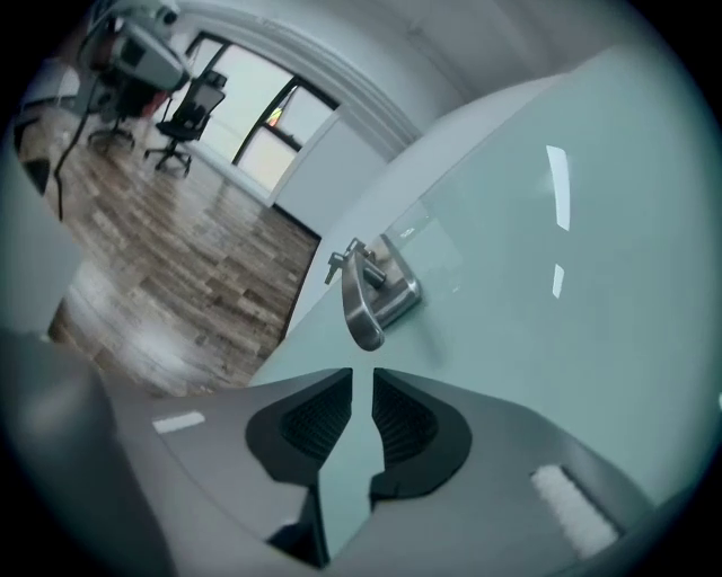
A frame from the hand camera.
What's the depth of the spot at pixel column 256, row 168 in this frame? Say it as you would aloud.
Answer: Six feet
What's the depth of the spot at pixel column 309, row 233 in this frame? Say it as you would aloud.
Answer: Eight feet
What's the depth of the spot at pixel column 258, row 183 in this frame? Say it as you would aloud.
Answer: Seven feet
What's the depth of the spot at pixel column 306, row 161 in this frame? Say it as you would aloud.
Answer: Six feet
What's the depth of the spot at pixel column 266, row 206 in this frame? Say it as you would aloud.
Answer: Seven feet
